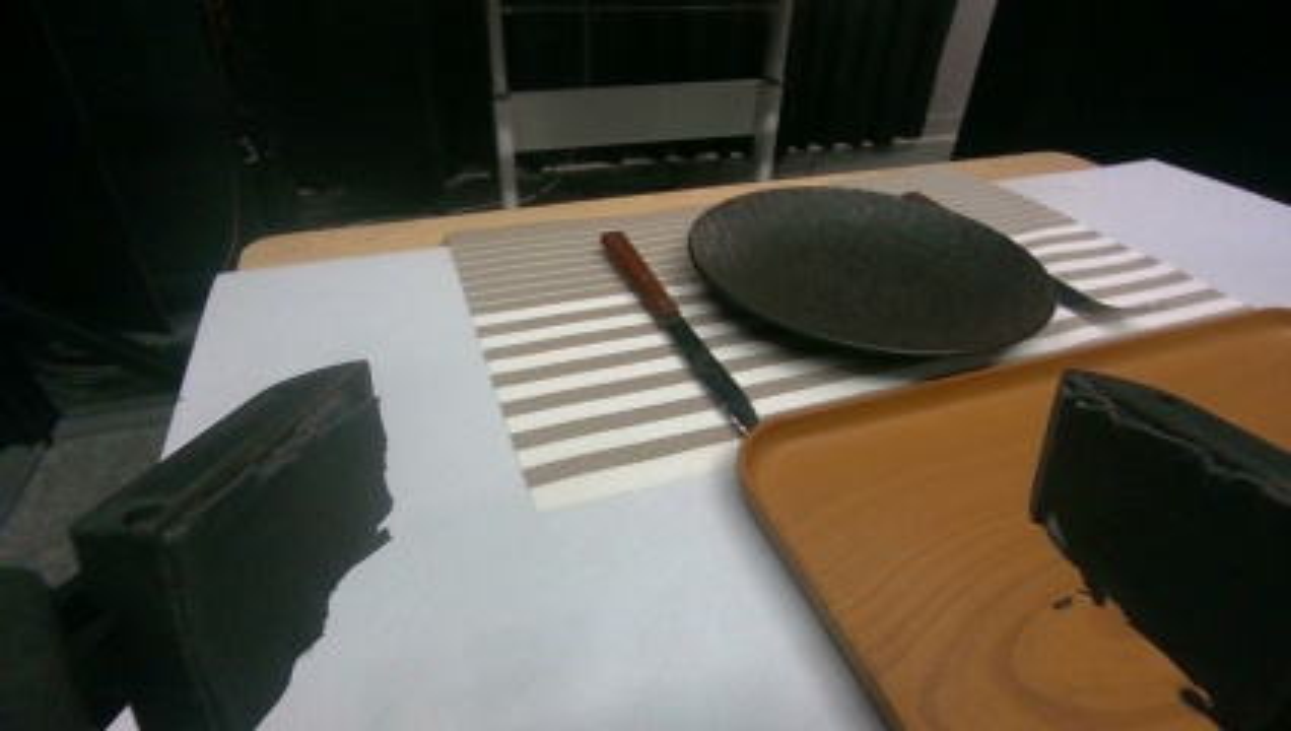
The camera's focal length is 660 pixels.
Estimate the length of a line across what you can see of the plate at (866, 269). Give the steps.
Actual span ≈ 20.3 cm
Opposite edges: (689, 241), (1055, 302)
Apparent span = √((1055 - 689)² + (302 - 241)²) = 371 px
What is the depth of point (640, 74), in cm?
200.1
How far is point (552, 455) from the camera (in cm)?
27.7
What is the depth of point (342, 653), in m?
0.20
